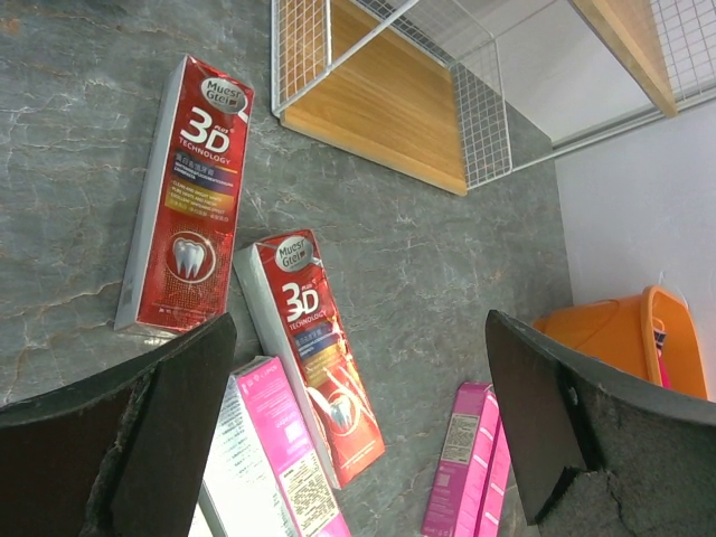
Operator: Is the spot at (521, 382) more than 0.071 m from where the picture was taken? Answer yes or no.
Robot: Yes.
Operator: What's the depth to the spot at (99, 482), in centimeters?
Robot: 7.4 cm.
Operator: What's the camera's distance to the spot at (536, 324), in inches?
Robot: 26.5 in.
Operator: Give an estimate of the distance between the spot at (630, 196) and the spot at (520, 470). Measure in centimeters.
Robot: 84.6 cm.
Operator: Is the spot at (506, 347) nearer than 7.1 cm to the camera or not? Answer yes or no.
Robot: No.
